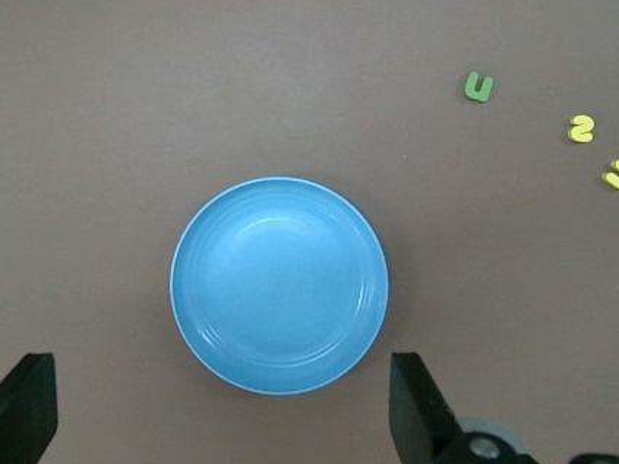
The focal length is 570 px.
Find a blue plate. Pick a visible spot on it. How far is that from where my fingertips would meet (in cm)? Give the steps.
Where the fingertips would meet: at (225, 364), depth ≈ 16.4 cm
Blue plate: at (280, 281), depth ≈ 53.2 cm
Ahead = object depth - fingertip depth = 53.2 - 16.4 = 36.8 cm
Right of the fingertips ≈ 2.9 cm
Down from the fingertips ≈ 6.1 cm
Straight-line distance = sqrt(ahead^2 + right^2 + down^2) = sqrt(36.8^2 + 2.9^2 + 6.1^2) = 37.4 cm
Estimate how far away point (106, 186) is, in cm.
54.6
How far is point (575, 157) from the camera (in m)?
0.528
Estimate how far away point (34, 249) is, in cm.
54.8
